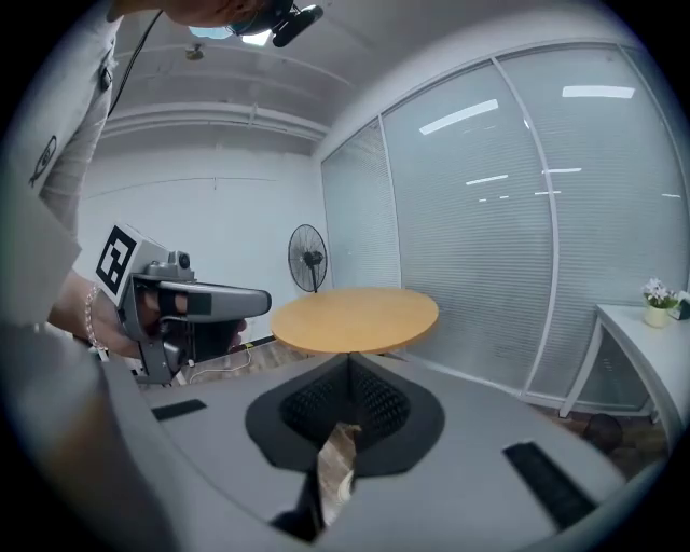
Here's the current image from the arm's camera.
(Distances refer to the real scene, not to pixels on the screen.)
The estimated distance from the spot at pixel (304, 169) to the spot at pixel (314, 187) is 1.0 feet.
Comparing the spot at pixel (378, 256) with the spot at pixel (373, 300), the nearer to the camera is the spot at pixel (373, 300).
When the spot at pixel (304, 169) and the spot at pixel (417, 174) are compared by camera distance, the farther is the spot at pixel (304, 169).
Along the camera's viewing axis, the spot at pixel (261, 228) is 6.0 feet out.
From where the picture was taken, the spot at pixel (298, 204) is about 6.8 feet away.
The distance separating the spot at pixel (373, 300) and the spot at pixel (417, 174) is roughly 3.3 feet.
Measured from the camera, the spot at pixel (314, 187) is 7.2 feet away.
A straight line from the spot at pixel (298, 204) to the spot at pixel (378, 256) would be 4.4 feet long.
